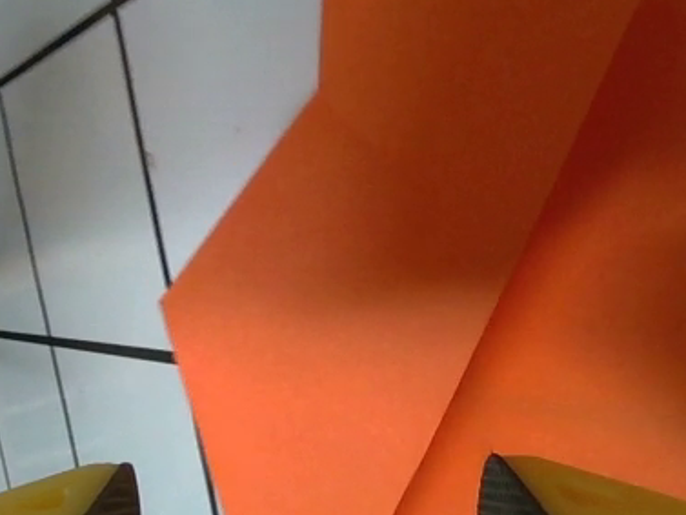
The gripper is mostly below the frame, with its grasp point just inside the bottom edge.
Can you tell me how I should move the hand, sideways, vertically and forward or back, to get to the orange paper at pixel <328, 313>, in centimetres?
right: 0 centimeters, up: 1 centimeter, forward: 3 centimeters

